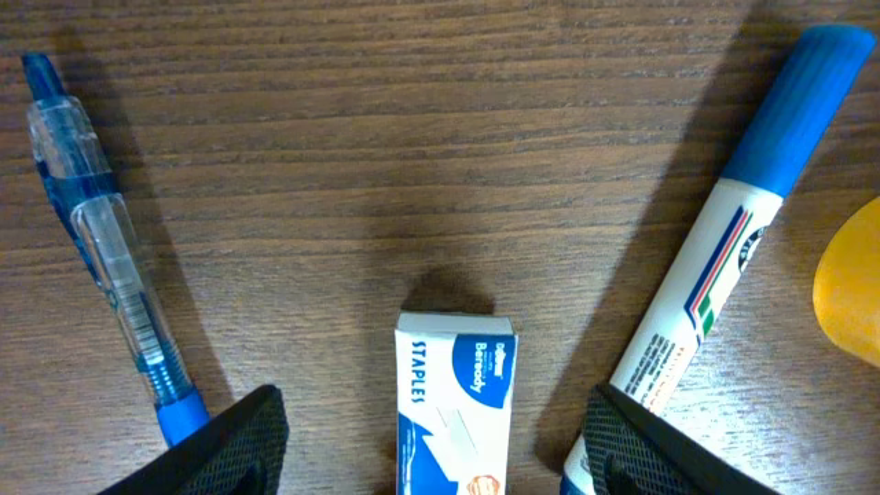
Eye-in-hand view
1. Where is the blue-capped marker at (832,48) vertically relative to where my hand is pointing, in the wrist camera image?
Offset is 69 mm up.
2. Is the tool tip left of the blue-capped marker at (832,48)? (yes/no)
Yes
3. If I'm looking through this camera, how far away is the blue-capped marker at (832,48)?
Its depth is about 99 mm.
